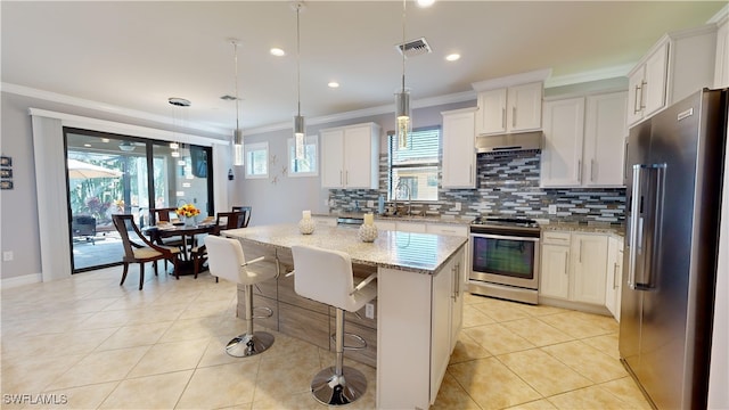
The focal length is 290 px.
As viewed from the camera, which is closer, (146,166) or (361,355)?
(361,355)

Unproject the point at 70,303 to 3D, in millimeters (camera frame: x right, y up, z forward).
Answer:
(-3321, -1111, 3223)

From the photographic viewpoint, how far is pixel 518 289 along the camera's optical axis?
3244 millimetres

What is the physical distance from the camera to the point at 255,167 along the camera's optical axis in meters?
6.28

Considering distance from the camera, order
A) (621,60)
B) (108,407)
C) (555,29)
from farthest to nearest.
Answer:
(621,60), (555,29), (108,407)

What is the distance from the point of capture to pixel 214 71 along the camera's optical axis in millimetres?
3203

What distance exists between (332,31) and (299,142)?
102cm

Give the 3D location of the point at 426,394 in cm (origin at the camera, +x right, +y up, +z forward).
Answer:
(34, -105, 158)

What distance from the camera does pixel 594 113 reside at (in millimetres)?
3080

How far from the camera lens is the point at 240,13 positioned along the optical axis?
7.09ft

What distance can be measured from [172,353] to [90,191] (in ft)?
12.6

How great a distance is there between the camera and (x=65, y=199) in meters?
4.12

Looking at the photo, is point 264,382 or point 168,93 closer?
point 264,382

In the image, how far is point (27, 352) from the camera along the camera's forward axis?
227 centimetres

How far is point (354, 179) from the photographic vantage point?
15.1 feet

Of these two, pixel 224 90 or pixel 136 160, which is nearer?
pixel 224 90

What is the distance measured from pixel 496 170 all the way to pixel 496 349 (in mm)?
2293

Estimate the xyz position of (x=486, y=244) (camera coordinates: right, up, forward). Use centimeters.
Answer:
(144, -46, 335)

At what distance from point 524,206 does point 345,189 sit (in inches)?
110

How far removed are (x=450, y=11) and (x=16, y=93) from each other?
533 centimetres

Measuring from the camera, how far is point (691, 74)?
2035 millimetres

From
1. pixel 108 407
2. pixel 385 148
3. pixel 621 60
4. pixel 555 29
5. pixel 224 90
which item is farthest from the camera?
pixel 385 148

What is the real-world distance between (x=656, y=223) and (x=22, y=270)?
6.64 m
